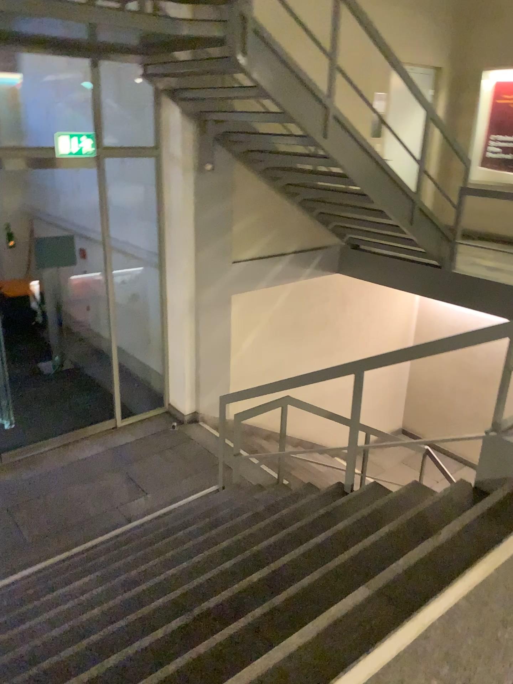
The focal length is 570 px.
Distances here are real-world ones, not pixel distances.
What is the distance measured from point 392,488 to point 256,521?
892 mm

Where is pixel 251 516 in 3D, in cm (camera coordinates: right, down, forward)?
(-3, 122, 382)

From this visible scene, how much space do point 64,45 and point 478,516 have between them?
11.4ft

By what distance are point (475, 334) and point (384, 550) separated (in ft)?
3.95

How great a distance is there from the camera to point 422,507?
2906mm

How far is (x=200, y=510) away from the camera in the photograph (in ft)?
14.5

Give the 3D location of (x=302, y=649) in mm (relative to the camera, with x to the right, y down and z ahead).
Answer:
(154, 1040, 1875)

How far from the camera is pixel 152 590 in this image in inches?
113

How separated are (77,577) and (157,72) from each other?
362 centimetres

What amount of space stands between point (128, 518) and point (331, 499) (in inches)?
80.9

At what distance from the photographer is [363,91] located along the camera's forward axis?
4.78m

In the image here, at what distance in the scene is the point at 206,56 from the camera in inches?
150

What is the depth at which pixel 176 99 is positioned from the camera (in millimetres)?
4809

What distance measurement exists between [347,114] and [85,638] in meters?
4.13

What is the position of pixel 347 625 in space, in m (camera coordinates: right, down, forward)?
(0.31, 0.99, 1.93)

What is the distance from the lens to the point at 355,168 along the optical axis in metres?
4.99

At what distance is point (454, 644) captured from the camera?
5.60 ft

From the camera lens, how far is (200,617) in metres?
2.40
